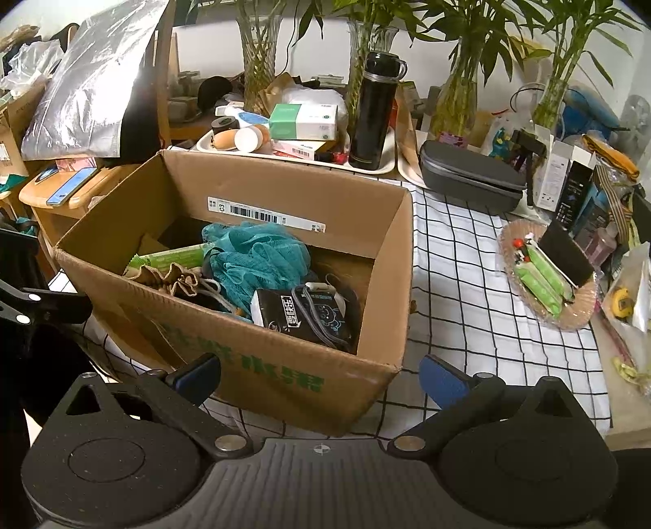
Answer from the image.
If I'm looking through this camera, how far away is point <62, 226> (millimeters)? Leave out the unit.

555

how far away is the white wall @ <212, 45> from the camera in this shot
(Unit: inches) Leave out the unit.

37.8

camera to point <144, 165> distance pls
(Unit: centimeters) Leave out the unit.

25.7

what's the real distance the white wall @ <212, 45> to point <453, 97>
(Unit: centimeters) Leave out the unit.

106.4

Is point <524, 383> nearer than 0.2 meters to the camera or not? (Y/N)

N.

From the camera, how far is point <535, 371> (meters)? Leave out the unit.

0.321

